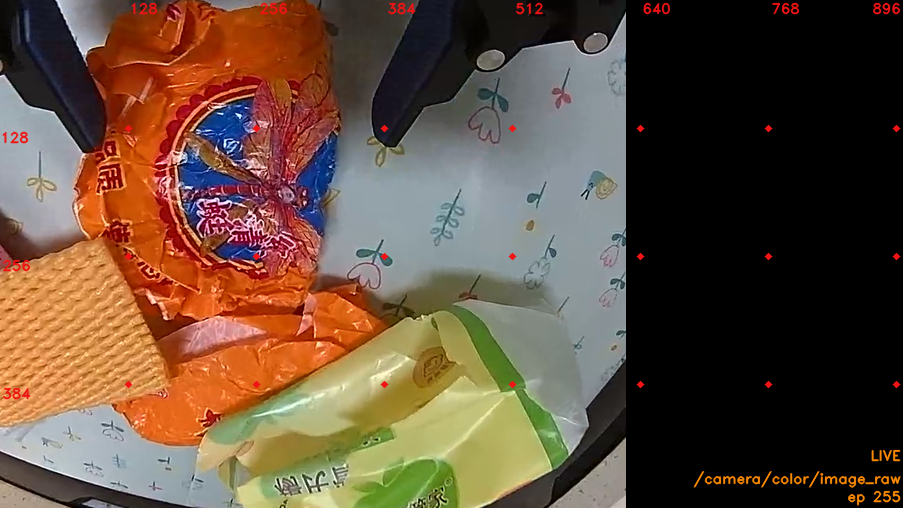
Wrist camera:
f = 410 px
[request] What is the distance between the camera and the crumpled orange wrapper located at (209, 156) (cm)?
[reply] 12.6 cm.
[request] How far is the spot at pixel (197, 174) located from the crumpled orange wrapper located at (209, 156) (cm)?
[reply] 0.7 cm.
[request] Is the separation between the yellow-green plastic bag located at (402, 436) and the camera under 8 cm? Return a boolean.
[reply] False
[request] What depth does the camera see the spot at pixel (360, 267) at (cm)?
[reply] 16.8 cm.
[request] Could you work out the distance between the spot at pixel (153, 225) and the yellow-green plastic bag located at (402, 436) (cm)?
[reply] 11.2 cm.
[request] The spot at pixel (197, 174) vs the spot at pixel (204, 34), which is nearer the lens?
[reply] The spot at pixel (204, 34).
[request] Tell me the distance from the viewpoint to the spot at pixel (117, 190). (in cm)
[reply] 12.4 cm.
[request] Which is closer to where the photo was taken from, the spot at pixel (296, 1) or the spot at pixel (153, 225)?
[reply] The spot at pixel (296, 1).
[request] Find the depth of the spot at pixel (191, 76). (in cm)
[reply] 11.2 cm.
